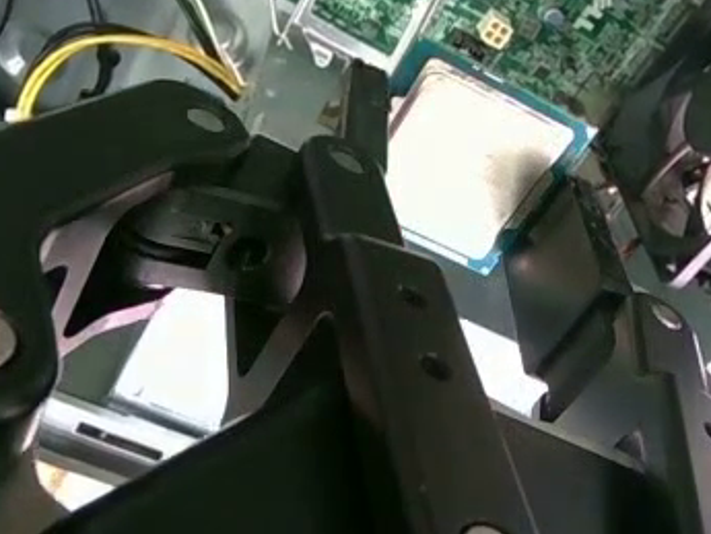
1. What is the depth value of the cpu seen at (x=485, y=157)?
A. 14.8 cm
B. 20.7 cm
A
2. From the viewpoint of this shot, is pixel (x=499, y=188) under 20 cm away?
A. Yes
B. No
A
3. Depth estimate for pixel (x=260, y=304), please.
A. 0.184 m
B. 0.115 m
B
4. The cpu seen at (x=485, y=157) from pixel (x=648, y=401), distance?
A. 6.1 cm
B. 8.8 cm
A
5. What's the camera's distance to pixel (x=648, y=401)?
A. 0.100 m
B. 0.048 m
A
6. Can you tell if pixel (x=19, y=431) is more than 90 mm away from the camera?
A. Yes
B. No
B
